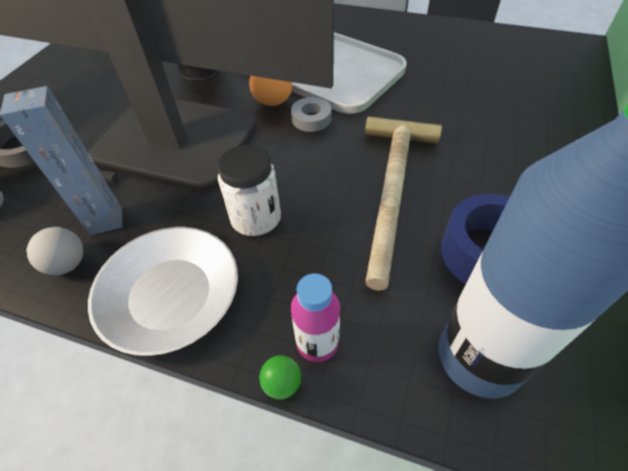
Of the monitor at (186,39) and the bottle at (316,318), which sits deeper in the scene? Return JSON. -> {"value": "monitor"}
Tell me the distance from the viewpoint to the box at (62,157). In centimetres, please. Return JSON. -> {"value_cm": 45.0}
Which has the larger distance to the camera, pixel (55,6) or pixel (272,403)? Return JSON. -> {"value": "pixel (55,6)"}
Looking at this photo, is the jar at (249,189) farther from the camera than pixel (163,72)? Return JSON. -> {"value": false}
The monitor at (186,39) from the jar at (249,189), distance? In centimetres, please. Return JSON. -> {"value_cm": 20.5}
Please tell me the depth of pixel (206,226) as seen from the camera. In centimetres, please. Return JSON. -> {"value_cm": 55.0}
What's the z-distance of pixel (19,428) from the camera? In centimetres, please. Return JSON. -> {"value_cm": 121.1}
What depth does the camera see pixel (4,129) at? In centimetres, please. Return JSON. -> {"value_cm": 66.1}
